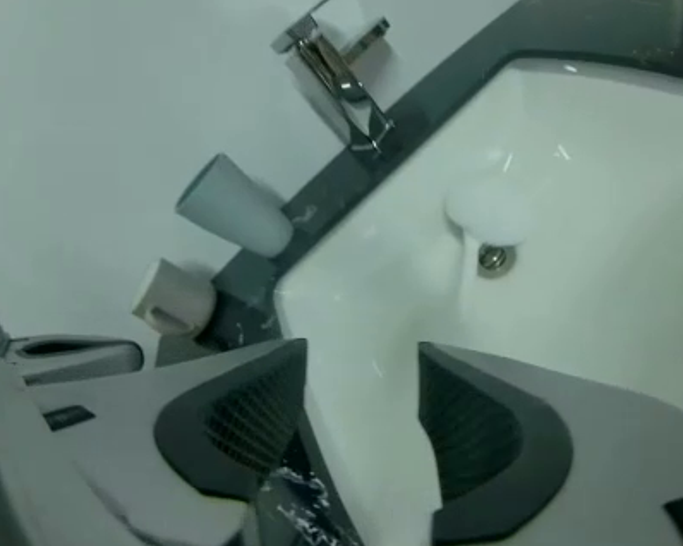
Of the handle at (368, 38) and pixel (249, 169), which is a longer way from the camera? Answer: pixel (249, 169)
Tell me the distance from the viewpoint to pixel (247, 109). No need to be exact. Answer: ~32 centimetres
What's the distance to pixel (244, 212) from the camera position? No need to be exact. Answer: ~30 centimetres
